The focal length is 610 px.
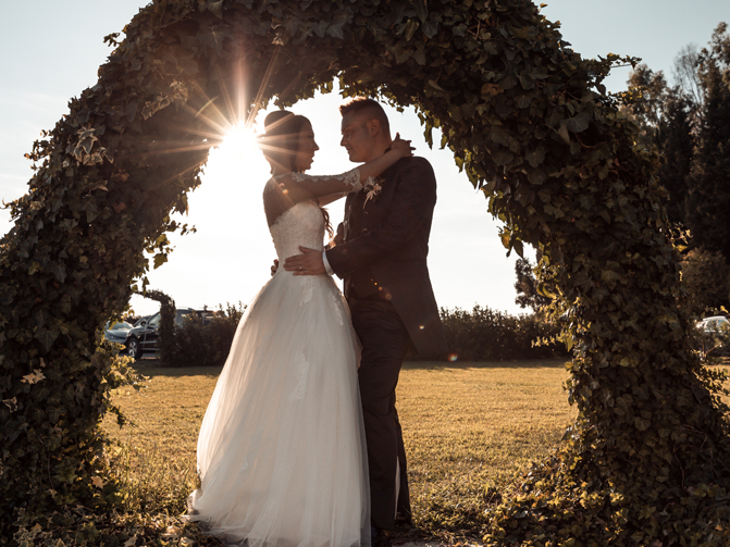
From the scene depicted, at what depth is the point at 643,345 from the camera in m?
3.54

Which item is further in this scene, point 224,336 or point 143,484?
point 224,336

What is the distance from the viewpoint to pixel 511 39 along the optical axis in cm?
349

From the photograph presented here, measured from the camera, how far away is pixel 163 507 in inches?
156

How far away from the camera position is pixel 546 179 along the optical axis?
3.61 metres

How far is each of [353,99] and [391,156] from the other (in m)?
0.55

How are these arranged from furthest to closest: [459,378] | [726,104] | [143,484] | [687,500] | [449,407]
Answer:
[726,104]
[459,378]
[449,407]
[143,484]
[687,500]

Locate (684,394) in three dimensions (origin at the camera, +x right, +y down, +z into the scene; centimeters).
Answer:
(184, 69, 353)

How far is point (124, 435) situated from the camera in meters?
7.07

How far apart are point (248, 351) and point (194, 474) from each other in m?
1.34

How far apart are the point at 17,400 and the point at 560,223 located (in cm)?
322

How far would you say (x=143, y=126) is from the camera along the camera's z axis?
11.6 feet

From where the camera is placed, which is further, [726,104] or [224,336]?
[726,104]

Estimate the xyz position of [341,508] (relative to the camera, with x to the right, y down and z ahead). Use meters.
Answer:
(-0.13, 1.26, 3.31)

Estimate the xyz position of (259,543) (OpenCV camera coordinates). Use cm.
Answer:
(-56, 143, 327)

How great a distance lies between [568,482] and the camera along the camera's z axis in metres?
3.89

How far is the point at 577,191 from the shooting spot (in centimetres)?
355

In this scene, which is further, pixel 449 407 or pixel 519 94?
pixel 449 407

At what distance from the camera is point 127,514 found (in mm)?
3515

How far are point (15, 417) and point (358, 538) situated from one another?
197cm

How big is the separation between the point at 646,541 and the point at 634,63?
8.92 ft

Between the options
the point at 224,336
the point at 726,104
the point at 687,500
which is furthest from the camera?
the point at 726,104

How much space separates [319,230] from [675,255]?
2.13 m
